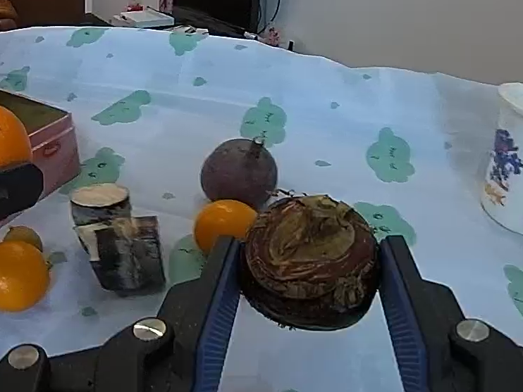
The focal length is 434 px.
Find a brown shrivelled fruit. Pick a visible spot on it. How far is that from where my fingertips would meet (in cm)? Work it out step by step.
Where the fingertips would meet: at (311, 255), depth ≈ 12.9 cm
Brown shrivelled fruit: at (313, 260), depth ≈ 10.4 cm
Forward = object depth − fingertip depth = 10.4 − 12.9 = -2.5 cm
Right of the fingertips ≈ 0.0 cm
Down from the fingertips ≈ -0.6 cm
Total distance = √(forward² + right² + down²) = √((-2.5)² + 0.0² + (-0.6)²) = 2.6 cm
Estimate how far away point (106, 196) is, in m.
0.227
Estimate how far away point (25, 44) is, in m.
0.456
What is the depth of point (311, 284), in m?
0.100
